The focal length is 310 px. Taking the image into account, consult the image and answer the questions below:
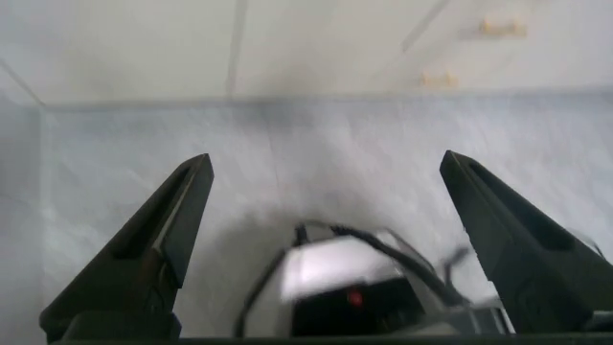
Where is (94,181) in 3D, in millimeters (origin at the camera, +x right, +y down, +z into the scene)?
(-510, 8, 745)

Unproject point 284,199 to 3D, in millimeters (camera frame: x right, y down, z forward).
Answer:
(-56, 61, 879)

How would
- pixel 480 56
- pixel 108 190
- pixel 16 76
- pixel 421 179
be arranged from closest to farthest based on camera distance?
pixel 16 76, pixel 108 190, pixel 480 56, pixel 421 179

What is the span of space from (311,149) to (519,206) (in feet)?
2.775

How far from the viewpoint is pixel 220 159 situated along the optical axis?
85.7cm

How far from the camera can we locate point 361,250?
64.3 centimetres

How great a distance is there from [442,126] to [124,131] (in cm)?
104.4

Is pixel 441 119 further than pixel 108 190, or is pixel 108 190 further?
pixel 441 119

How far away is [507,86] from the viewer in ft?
3.816

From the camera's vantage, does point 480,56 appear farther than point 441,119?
No

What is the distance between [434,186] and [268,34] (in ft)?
2.466

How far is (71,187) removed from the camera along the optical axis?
2.377 feet

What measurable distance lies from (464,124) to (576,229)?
0.623 meters

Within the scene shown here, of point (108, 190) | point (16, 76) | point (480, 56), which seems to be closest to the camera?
point (16, 76)

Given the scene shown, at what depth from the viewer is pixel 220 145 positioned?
0.869m

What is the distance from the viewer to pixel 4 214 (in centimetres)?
55.7

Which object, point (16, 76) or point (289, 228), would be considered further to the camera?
point (289, 228)

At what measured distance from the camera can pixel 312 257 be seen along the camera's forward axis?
612 mm

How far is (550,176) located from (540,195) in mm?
123

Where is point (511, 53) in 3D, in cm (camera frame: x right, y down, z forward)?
(61.1, -37.0, 90.0)

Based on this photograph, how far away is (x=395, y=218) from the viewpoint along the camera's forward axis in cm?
97.1

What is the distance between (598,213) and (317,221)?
4.157 ft

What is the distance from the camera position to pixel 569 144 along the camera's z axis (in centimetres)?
137.4
